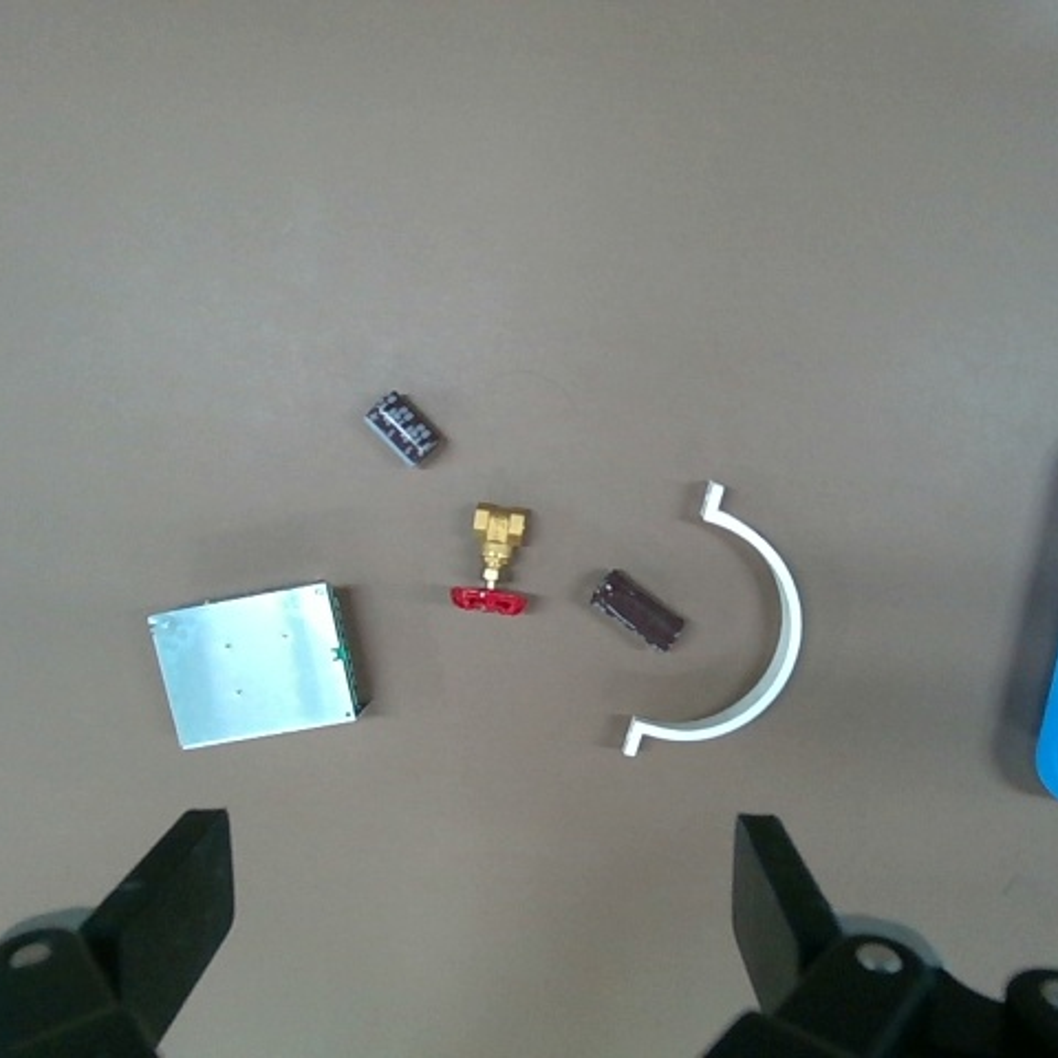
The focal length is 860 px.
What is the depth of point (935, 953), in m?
0.62
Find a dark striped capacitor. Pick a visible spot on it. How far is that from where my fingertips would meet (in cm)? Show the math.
Where the fingertips would meet: pixel (482, 861), depth ≈ 16.4 cm
Dark striped capacitor: pixel (393, 417), depth ≈ 57.5 cm
Forward = object depth - fingertip depth = 57.5 - 16.4 = 41.1 cm
Right of the fingertips ≈ -8.6 cm
Down from the fingertips ≈ -14.3 cm
Straight-line distance = sqrt(forward^2 + right^2 + down^2) = sqrt(41.1^2 + (-8.6)^2 + (-14.3)^2) = 44.4 cm
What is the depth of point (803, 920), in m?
0.12
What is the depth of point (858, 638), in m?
0.60
